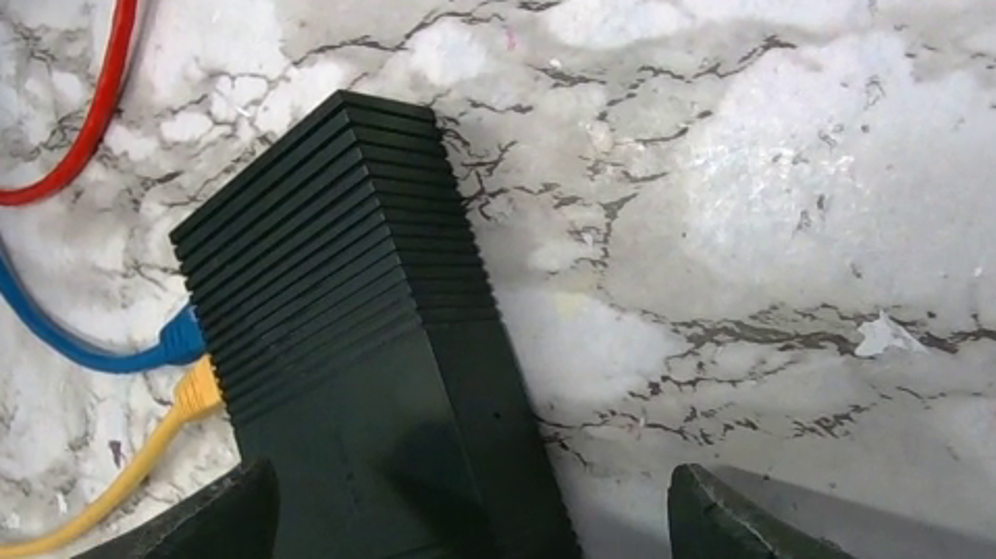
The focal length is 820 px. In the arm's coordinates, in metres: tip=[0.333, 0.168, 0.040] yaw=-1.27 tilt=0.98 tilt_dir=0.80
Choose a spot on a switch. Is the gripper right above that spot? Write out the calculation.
Switch: at (391, 414)
Going straight down, the gripper lands at: (471, 484)
Gap right in the picture ≈ -0.018 m
Gap up in the picture ≈ 0.012 m
Picture right, in the arm's axes = (cos(yaw), sin(yaw)) = (cos(-1.27), sin(-1.27)) = (0.296, -0.955)
Picture up, in the arm's axes = (-sin(yaw), cos(yaw)) = (0.955, 0.296)
Move = gap right × picture right + gap up × picture up = -0.018 × (0.296, -0.955) + 0.012 × (0.955, 0.296) = (0.006, 0.021) m
Target = tip + move = (0.333, 0.168) + (0.006, 0.021) = (0.339, 0.189) m
Distance to move = √(0.006² + 0.021²) = 0.022 m
Lined up (within 0.02 m)? 0.022 ≥ 0.02, so no
